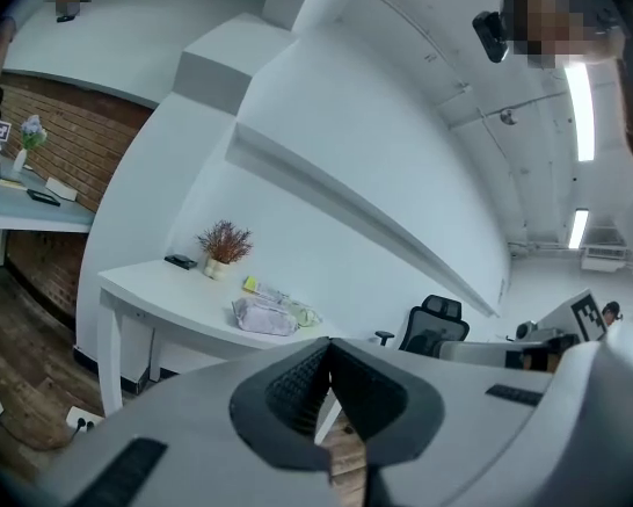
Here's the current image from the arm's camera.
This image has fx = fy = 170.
**Question:** Compute the depth of point (332, 378) in camera coordinates. (Unit: inches)
**Answer:** 4 in or so.

**Question:** Find the distance between point (223, 201) and the camera. (Unit: inches)
**Answer:** Around 34 in.

**Question:** Next, the distance between point (384, 150) and point (291, 190). (Unit: inches)
**Answer:** Estimated: 28 in.

**Question:** What's the camera depth reading for point (291, 190) (inches)?
**Answer:** About 40 in.

**Question:** Give the depth of point (384, 150) relative to the camera. (Unit: inches)
**Answer:** It's 42 in away.

**Question:** what depth is point (327, 250) at
(Unit: inches)
**Answer:** Maybe 44 in.

